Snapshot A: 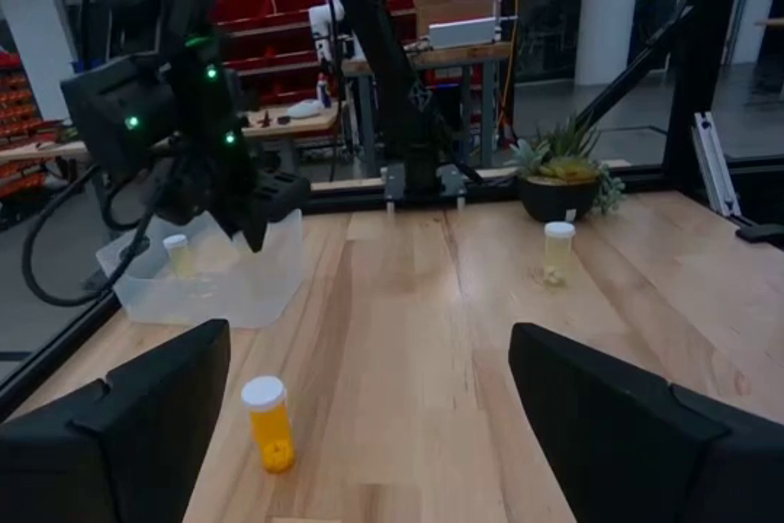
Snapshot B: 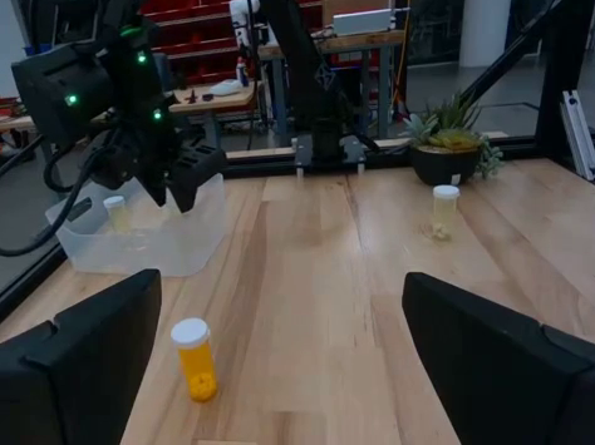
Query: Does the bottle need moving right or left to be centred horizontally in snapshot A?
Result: right
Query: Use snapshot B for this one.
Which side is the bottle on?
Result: left
